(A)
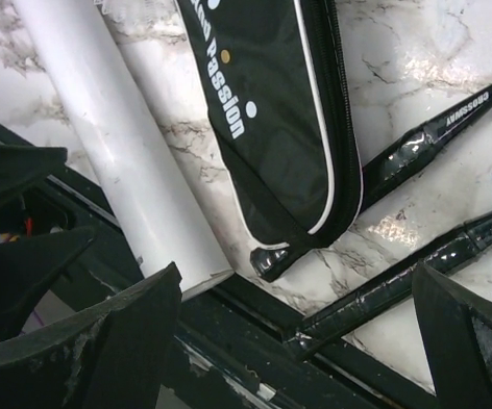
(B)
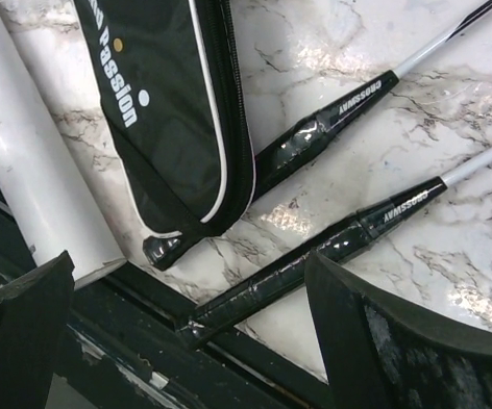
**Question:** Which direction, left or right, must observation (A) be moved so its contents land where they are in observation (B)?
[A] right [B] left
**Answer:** [B] left

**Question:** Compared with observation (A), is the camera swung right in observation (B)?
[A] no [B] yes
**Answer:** [B] yes

